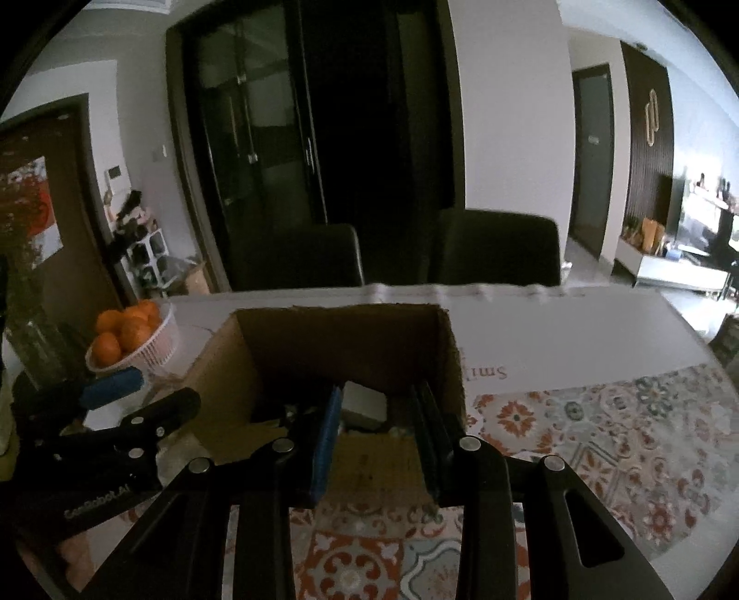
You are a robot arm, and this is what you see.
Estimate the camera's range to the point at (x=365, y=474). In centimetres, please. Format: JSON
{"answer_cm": 18.6}

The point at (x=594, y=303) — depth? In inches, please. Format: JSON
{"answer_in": 18.8}

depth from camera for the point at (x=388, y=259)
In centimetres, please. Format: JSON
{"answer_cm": 163.5}

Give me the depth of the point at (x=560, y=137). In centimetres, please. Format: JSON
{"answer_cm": 94.1}

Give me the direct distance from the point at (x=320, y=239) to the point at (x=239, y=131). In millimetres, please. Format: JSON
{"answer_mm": 1165}

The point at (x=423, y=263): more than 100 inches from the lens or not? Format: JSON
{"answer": false}

